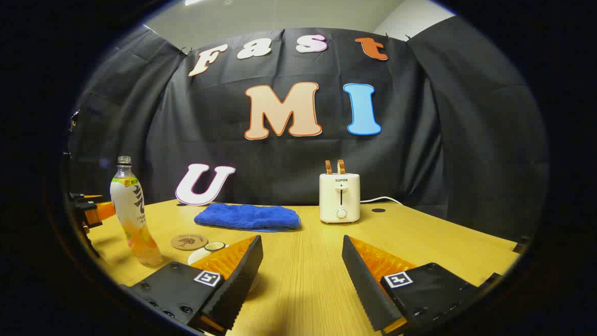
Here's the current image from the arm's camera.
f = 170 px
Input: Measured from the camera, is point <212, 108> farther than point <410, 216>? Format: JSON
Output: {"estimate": true}
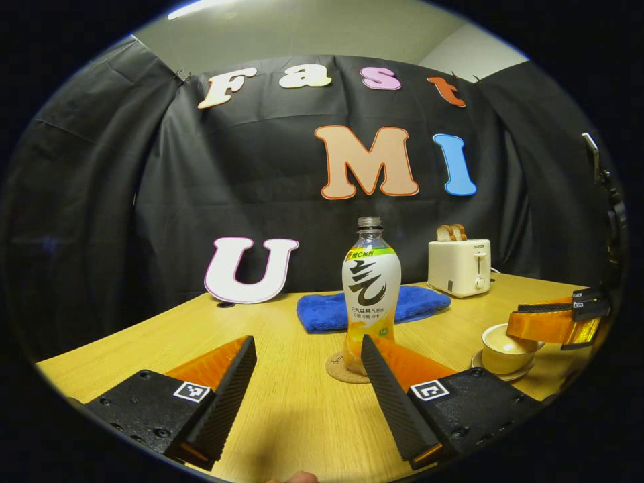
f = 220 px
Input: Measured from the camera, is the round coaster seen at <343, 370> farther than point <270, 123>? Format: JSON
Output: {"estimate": false}
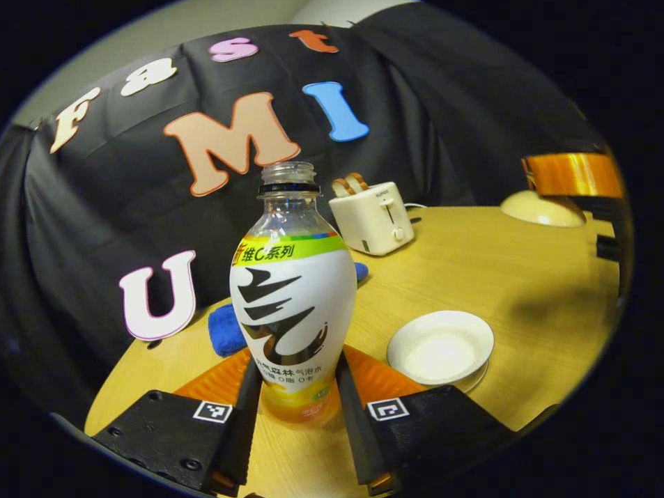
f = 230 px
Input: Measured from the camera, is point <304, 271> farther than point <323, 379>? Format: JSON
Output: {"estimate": false}
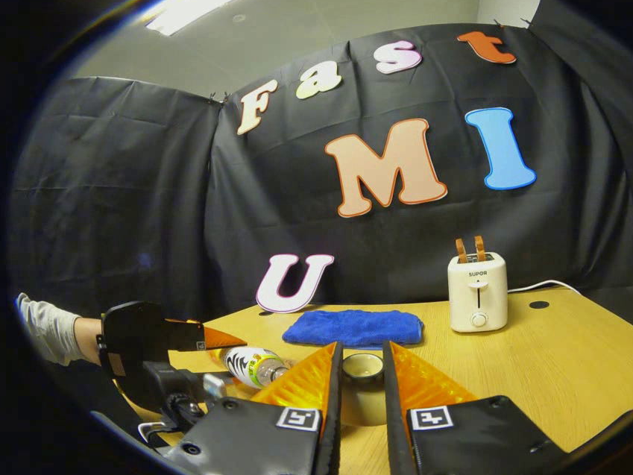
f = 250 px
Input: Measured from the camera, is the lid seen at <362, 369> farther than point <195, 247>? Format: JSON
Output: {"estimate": false}
